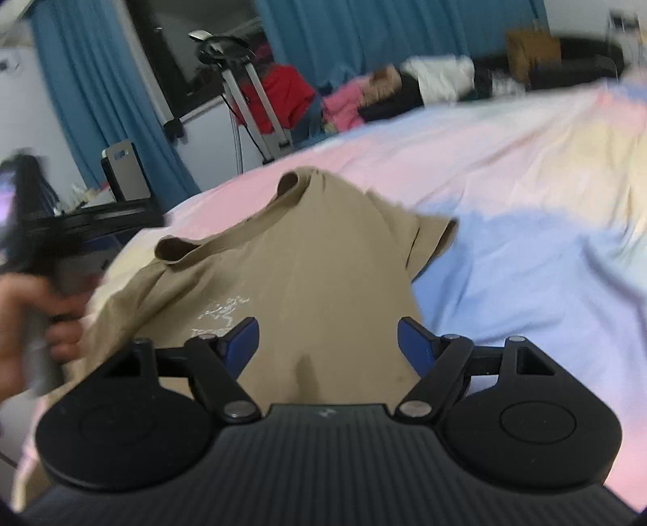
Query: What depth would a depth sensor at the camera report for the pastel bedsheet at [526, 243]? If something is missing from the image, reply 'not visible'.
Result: Its depth is about 0.6 ft.
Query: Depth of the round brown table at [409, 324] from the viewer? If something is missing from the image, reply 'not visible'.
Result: not visible
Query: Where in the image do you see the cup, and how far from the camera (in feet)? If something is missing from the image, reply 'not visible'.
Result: not visible
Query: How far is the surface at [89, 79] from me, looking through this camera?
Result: About 4.3 ft.
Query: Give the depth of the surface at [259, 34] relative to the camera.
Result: The camera is 4.7 ft from the surface at [259, 34].
